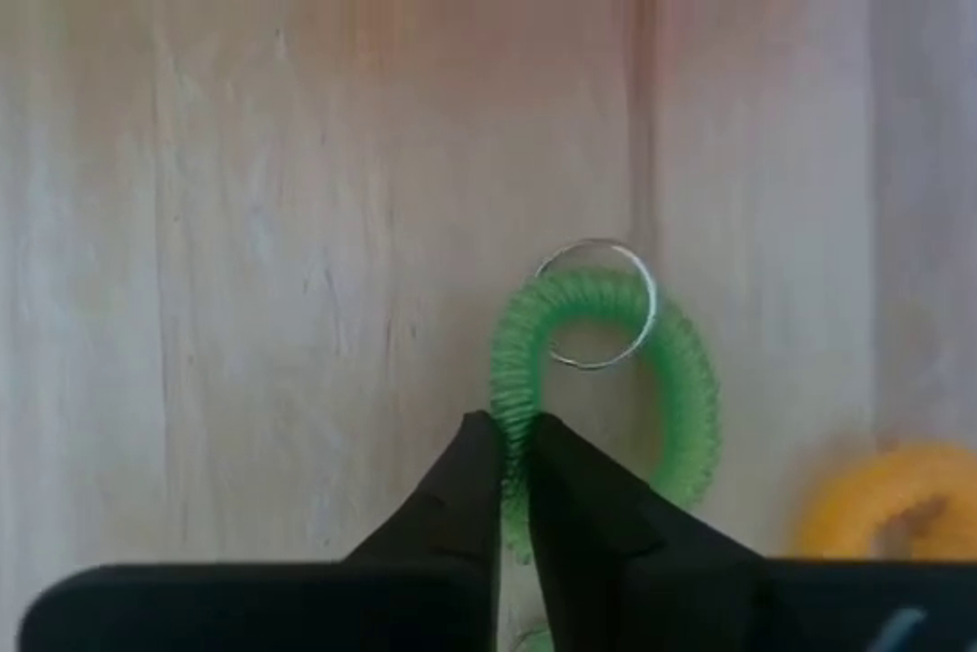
- Do we move right or left to line up with the orange keychain located at <930, 473>?
- Right
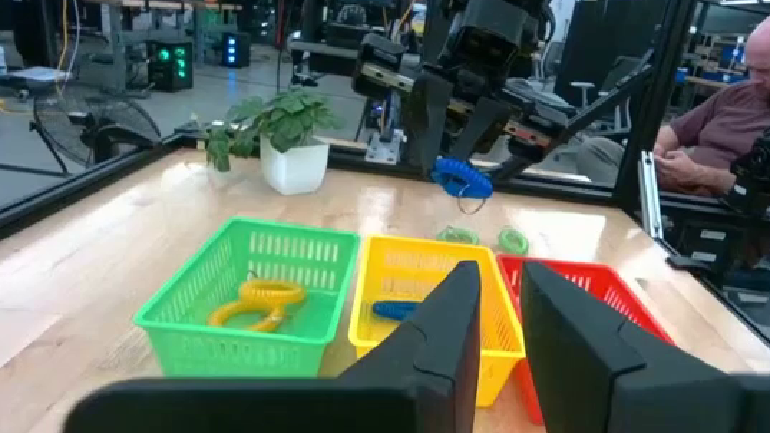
- Do we move right or left to line up with the orange-yellow spring keychain located at <267, 296>?
- Left
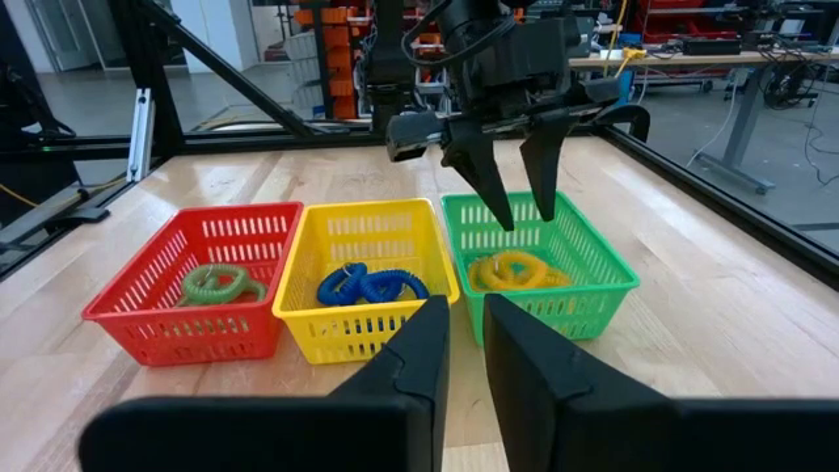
- Do we move right or left to line up with the green basket located at <574, 308>?
- Right
